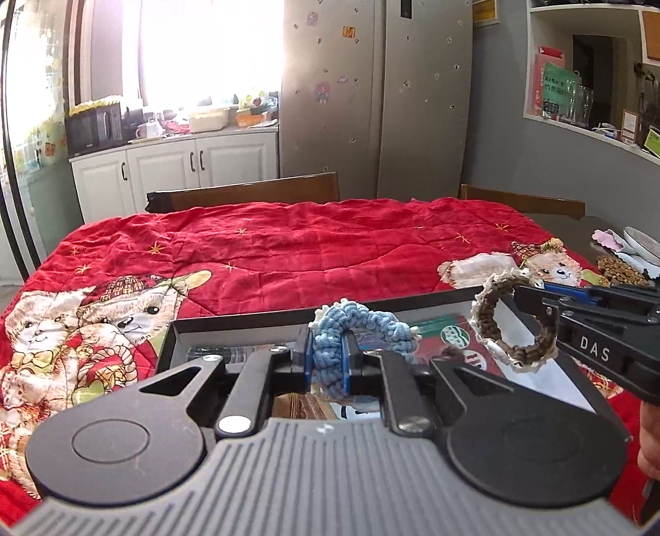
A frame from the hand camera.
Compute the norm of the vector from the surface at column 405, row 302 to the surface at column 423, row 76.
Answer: 131.9 centimetres
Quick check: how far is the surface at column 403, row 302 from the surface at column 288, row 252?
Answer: 18.6 centimetres
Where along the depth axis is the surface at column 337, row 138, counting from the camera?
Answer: 127.4 centimetres
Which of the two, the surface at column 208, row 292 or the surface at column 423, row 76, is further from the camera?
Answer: the surface at column 423, row 76
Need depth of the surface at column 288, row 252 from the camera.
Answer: 40.3 centimetres
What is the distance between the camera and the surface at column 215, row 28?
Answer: 152.6 centimetres
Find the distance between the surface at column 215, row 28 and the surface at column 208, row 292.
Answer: 210.2 centimetres
